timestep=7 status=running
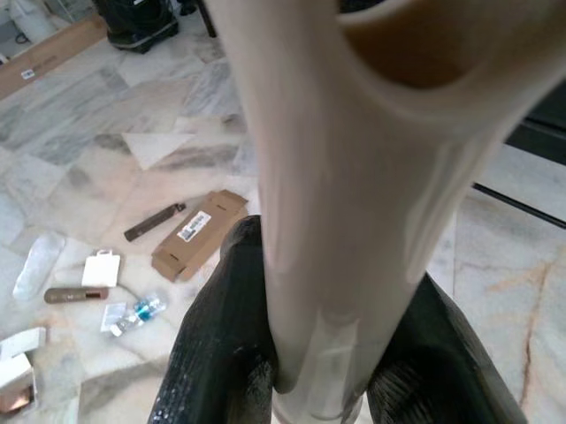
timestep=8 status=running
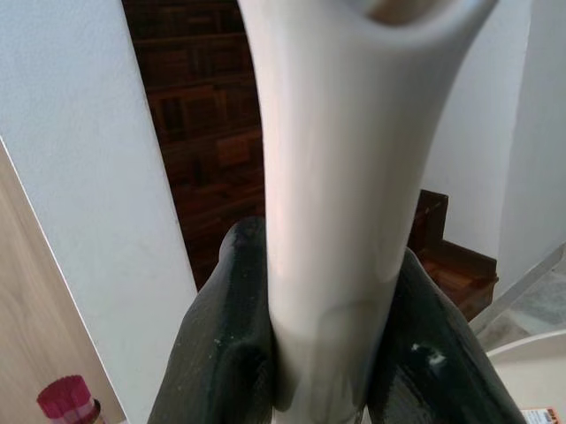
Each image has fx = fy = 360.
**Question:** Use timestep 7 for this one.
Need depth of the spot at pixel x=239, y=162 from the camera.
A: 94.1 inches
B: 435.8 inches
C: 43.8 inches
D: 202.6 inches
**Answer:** C

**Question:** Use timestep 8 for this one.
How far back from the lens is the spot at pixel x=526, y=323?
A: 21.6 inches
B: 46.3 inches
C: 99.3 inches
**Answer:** B

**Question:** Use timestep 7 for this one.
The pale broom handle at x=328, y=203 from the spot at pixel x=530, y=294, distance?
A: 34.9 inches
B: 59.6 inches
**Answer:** A

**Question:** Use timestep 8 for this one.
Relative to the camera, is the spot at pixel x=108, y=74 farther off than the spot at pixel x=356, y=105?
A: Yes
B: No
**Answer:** A

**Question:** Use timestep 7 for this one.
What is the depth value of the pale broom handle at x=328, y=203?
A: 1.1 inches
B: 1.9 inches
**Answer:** B

